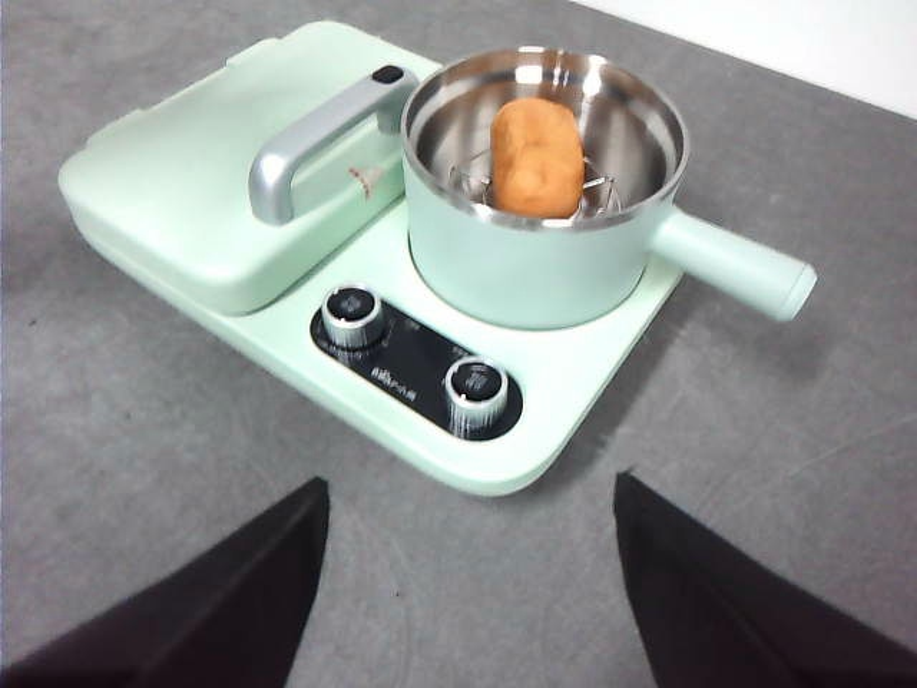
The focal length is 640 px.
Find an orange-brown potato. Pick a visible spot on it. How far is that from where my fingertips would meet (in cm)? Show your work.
Where the fingertips would meet: pixel (475, 497), depth ≈ 12.3 cm
Orange-brown potato: pixel (536, 156), depth ≈ 34.7 cm
Ahead = object depth − fingertip depth = 34.7 − 12.3 = 22.4 cm
Right of the fingertips ≈ 3.5 cm
Down from the fingertips ≈ -12.9 cm
Total distance = √(ahead² + right² + down²) = √(22.4² + 3.5² + (-12.9)²) = 26.1 cm
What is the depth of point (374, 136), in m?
0.418
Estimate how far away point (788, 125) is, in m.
0.598
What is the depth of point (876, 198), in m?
0.542
